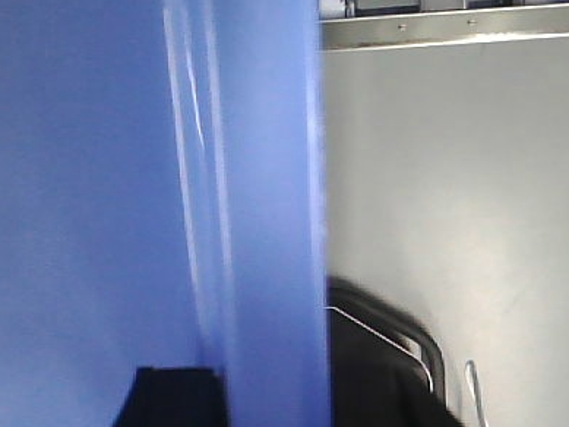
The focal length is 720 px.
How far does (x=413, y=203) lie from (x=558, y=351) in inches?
10.89

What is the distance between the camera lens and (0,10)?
0.165 meters

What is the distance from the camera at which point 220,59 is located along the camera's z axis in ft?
0.312

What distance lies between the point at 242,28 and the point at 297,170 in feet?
0.065

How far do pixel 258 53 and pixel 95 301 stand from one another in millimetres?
96

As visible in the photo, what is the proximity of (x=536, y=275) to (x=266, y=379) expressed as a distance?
936 mm

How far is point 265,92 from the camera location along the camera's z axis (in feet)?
0.313

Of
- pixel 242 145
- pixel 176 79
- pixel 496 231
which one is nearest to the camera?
pixel 242 145

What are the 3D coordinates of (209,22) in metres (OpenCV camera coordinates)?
(-0.010, -0.025, 0.095)

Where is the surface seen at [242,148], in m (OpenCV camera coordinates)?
(-0.006, -0.009, 0.097)

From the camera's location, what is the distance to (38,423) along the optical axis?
0.175m

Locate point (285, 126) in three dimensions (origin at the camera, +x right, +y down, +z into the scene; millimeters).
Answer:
(0, -12, 96)

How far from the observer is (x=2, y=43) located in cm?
16.6

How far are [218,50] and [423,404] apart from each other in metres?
0.054

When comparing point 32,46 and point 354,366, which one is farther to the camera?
point 32,46

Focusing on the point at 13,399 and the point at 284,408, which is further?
the point at 13,399

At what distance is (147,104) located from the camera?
16.6cm

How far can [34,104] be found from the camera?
0.549ft

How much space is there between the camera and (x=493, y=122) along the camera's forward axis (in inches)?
37.23

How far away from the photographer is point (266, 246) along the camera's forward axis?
100 mm

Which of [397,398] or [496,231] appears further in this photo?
[496,231]

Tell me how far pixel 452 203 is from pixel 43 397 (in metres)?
0.850

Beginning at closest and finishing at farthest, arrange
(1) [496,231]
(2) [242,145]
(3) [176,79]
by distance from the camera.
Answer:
(2) [242,145]
(3) [176,79]
(1) [496,231]
